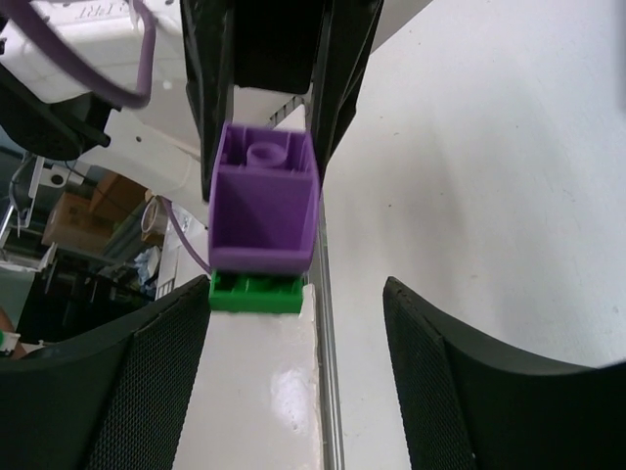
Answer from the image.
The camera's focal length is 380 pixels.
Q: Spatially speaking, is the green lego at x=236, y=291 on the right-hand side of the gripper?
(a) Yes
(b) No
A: b
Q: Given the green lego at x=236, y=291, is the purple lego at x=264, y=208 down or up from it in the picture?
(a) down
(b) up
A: b
